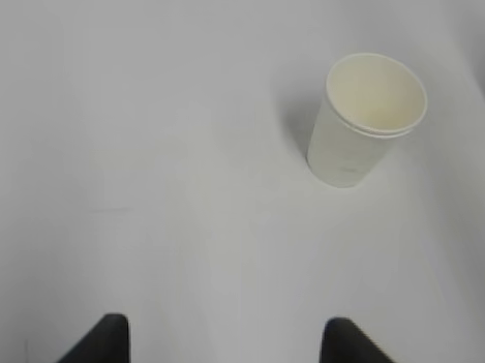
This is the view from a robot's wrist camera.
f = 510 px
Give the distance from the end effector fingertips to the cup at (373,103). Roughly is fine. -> Approx. 29 cm
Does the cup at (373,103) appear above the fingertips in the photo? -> Yes
